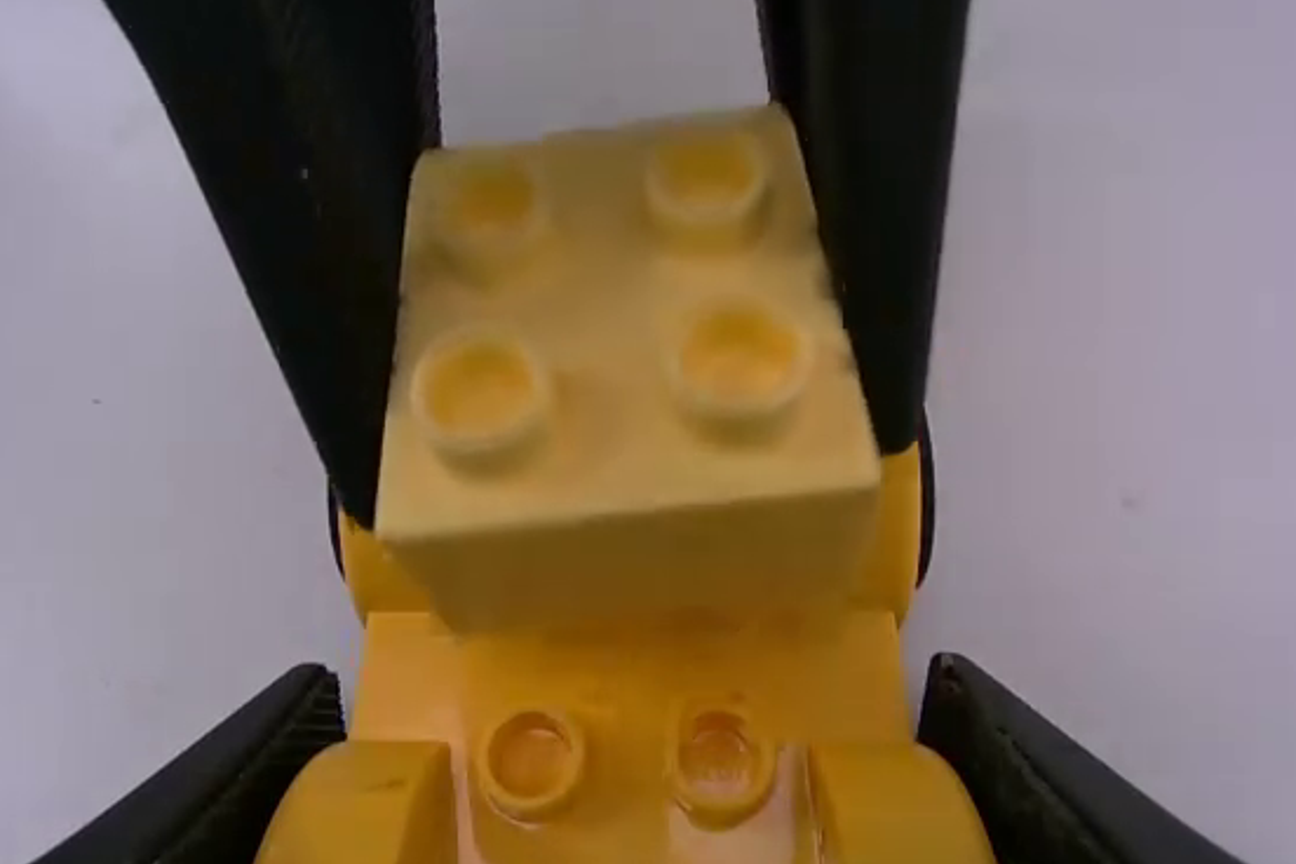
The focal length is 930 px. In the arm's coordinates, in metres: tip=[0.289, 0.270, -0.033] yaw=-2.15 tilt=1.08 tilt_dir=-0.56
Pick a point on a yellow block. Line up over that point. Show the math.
Yellow block: at (630, 435)
Spot straight below the gripper: (627, 714)
Gap right in the image ≈ 0.002 m
Gap up in the image ≈ 0.007 m
Image right, in the arm's axes = (cos(yaw), sin(yaw)) = (cos(-2.15), sin(-2.15)) = (-0.547, -0.837)
Image up, in the arm's axes = (-sin(yaw), cos(yaw)) = (0.837, -0.547)
Move = gap right · image right + gap up · image up = 0.002 · (-0.547, -0.837) + 0.007 · (0.837, -0.547) = (0.005, -0.006) m
Target = tip + move = (0.289, 0.270) + (0.005, -0.006) = (0.294, 0.264) m
Length of the move = √(0.005² + (-0.006)²) = 0.008 m
Already lined up (within 0.02 m)? 0.008 < 0.02, so yes
